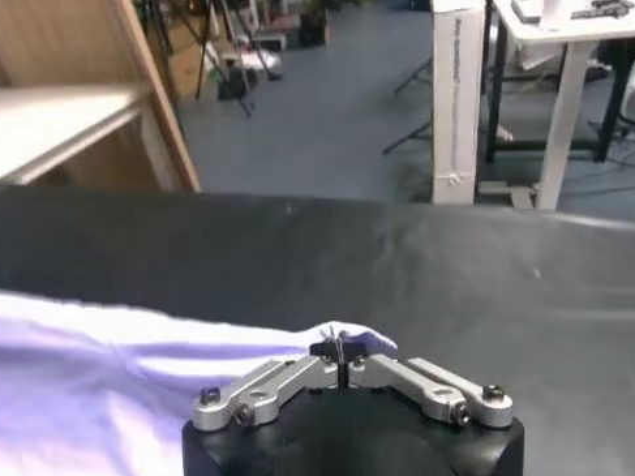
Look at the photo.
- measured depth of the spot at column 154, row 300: 0.44 metres
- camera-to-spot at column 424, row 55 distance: 3.97 metres
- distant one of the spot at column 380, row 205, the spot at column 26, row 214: the spot at column 26, row 214
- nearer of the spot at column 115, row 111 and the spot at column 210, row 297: the spot at column 210, row 297
